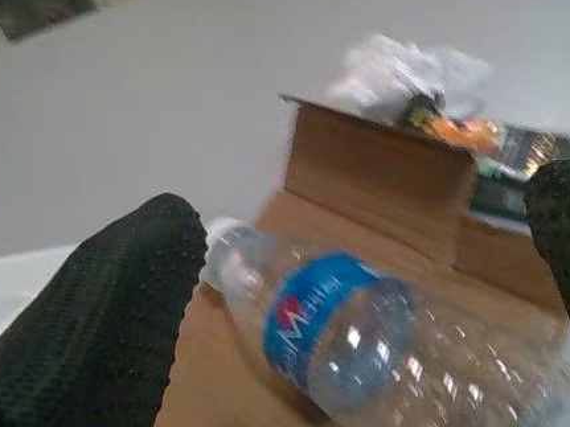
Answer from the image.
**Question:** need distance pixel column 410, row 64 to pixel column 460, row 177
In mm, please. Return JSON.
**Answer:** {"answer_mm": 117}

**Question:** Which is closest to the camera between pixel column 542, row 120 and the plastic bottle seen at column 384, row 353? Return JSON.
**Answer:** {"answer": "plastic bottle seen at column 384, row 353"}

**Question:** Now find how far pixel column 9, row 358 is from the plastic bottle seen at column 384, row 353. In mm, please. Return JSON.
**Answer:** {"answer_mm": 126}

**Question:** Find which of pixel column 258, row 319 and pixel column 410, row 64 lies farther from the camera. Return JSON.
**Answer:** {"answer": "pixel column 410, row 64"}

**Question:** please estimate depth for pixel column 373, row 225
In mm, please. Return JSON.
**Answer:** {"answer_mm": 255}

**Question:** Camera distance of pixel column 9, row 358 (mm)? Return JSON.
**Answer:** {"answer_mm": 62}

